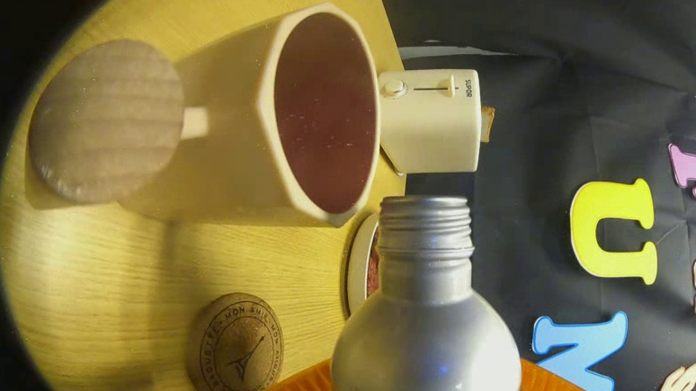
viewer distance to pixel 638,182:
52 centimeters
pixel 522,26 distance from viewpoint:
66 centimeters
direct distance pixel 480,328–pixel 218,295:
14 centimeters
